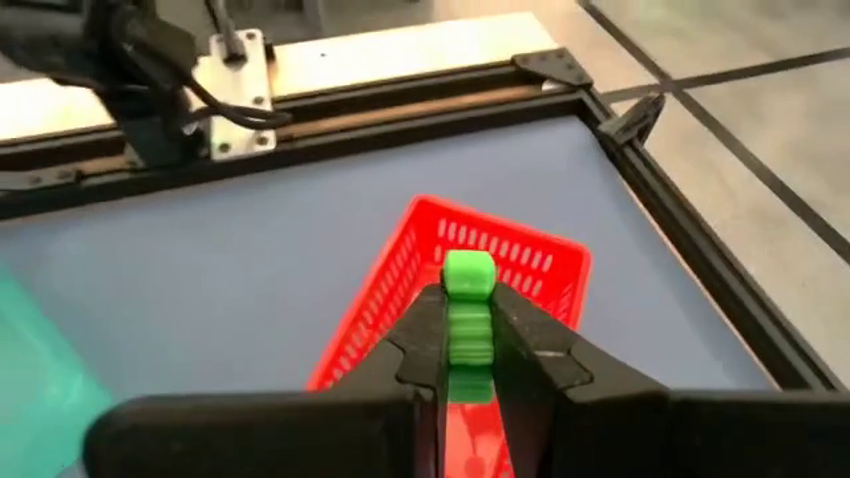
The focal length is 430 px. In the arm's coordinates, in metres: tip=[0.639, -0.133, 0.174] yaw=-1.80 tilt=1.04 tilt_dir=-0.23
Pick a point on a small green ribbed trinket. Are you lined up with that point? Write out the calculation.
Small green ribbed trinket: pixel (466, 308)
Spot straight below the gripper: (463, 312)
Error right in the picture ≈ -0.001 m
Error up in the picture ≈ -0.005 m
Picture right, in the arm's axes = (cos(yaw), sin(yaw)) = (cos(-1.80), sin(-1.80)) = (-0.227, -0.974)
Picture up, in the arm's axes = (-sin(yaw), cos(yaw)) = (0.974, -0.227)
Move = error right · picture right + error up · picture up = -0.001 · (-0.227, -0.974) + (-0.005) · (0.974, -0.227) = (-0.005, 0.002) m
New position = tip + move = (0.639, -0.133) + (-0.005, 0.002) = (0.634, -0.131) m
Length of the move = √((-0.005)² + 0.002²) = 0.005 m
Lined up (within 0.02 m)? 0.005 < 0.02, so yes
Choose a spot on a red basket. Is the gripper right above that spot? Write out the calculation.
Red basket: pixel (511, 266)
Spot straight below the gripper: (463, 312)
Error right in the picture ≈ 0.048 m
Error up in the picture ≈ 0.108 m
Picture right, in the arm's axes = (cos(yaw), sin(yaw)) = (cos(-1.80), sin(-1.80)) = (-0.227, -0.974)
Picture up, in the arm's axes = (-sin(yaw), cos(yaw)) = (0.974, -0.227)
Move = error right · picture right + error up · picture up = 0.048 · (-0.227, -0.974) + 0.108 · (0.974, -0.227) = (0.094, -0.071) m
New position = tip + move = (0.639, -0.133) + (0.094, -0.071) = (0.733, -0.204) m
Length of the move = √(0.094² + (-0.071)²) = 0.118 m
Lined up (within 0.02 m)? 0.118 ≥ 0.02, so no
